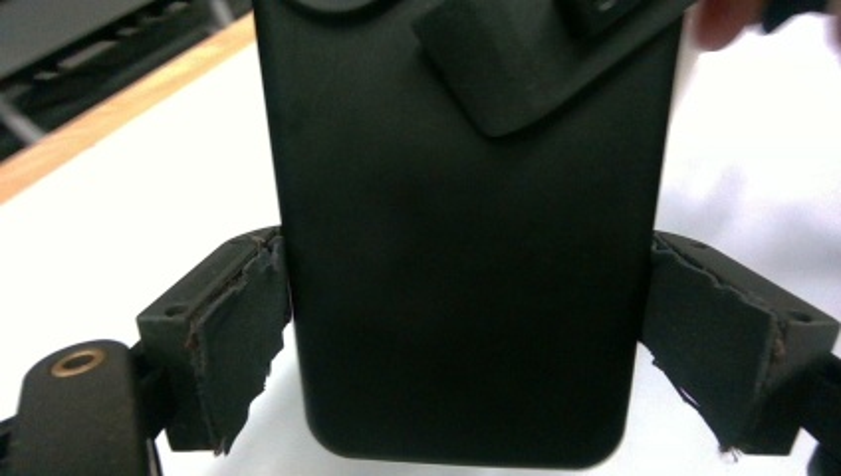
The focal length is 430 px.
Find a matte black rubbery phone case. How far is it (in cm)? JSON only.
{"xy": [469, 123], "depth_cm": 7.8}
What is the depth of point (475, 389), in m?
0.094
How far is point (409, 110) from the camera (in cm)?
7.9
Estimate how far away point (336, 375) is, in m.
0.096
